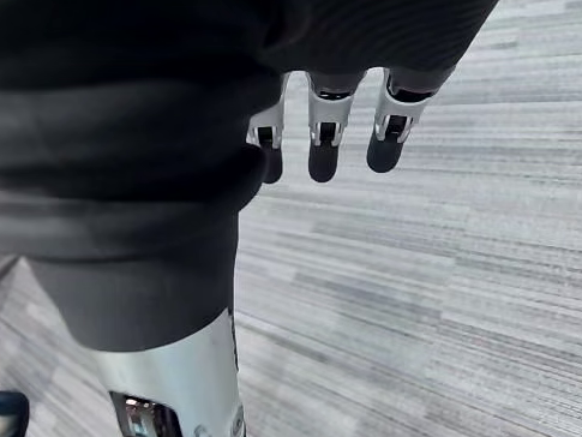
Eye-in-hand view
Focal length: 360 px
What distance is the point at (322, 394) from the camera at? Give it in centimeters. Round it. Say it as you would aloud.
Sixty-two centimetres.

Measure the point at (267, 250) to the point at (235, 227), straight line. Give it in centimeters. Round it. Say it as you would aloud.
Seventy-seven centimetres.

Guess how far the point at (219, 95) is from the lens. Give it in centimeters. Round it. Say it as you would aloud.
Five centimetres.

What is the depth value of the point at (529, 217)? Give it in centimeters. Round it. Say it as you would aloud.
Fifty-nine centimetres.

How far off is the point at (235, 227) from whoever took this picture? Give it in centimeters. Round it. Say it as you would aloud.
Seven centimetres.

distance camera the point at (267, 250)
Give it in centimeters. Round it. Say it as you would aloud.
Eighty-three centimetres.

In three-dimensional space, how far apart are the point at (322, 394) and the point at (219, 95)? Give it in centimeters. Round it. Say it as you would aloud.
Sixty-six centimetres.

